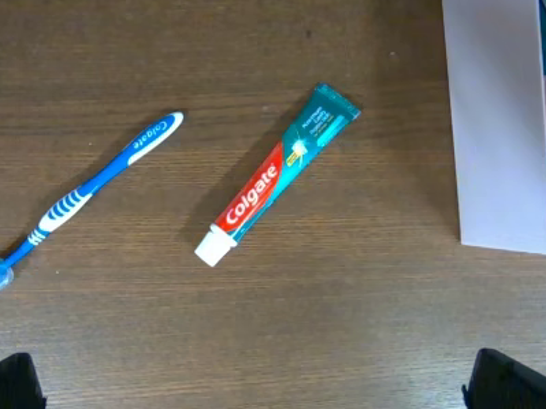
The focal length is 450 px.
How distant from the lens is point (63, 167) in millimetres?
293

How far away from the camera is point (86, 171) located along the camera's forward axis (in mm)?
294

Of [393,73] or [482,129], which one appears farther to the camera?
[393,73]

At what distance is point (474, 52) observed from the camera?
0.287 metres

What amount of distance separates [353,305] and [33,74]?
0.268 meters

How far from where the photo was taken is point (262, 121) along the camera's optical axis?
0.308 metres

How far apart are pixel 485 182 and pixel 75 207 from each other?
26.3cm

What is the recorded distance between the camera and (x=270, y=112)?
309 millimetres

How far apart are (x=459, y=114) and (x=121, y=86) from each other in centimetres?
23.1

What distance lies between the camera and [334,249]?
311 mm

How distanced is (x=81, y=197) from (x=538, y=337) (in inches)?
13.24

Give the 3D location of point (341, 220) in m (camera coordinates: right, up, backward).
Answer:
(0.047, -0.012, -0.312)

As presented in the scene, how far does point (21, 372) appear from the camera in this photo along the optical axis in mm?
85

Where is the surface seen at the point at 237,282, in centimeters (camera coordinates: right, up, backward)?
(-2.5, -5.4, -30.3)

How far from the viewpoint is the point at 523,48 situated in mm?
241

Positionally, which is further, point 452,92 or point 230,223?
point 452,92

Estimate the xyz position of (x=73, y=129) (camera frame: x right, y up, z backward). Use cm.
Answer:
(-13.4, 5.0, -29.4)

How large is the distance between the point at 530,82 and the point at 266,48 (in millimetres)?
163

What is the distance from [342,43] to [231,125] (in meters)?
0.097

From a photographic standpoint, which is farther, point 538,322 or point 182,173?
point 538,322

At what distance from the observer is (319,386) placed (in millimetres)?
307
